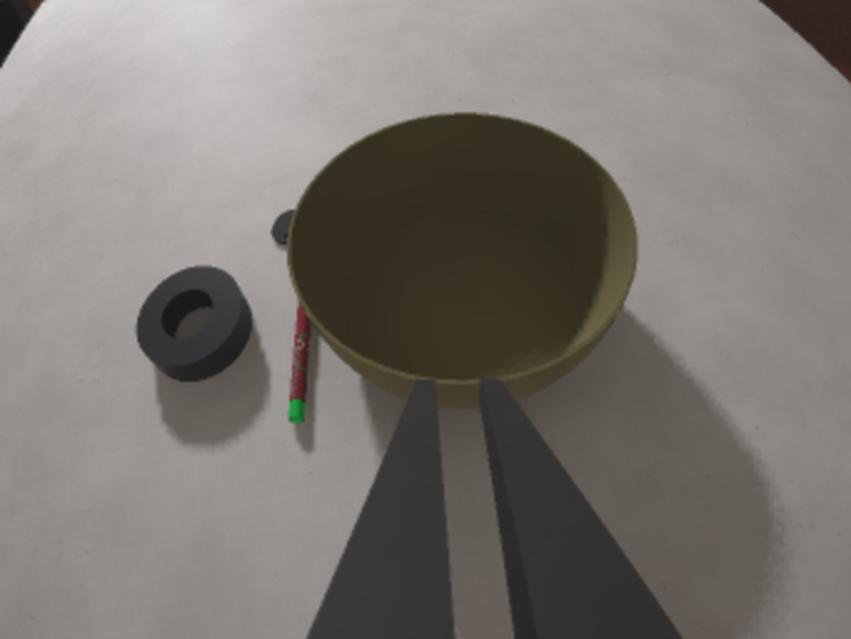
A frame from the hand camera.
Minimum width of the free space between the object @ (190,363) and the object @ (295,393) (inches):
1
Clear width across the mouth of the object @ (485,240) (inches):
6
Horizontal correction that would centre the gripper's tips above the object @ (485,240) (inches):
5
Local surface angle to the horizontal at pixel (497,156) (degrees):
78
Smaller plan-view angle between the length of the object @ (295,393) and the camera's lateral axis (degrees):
88
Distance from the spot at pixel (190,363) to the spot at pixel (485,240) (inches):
7
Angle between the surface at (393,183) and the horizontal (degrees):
72
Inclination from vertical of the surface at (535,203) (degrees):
24
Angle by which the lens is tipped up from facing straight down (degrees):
32
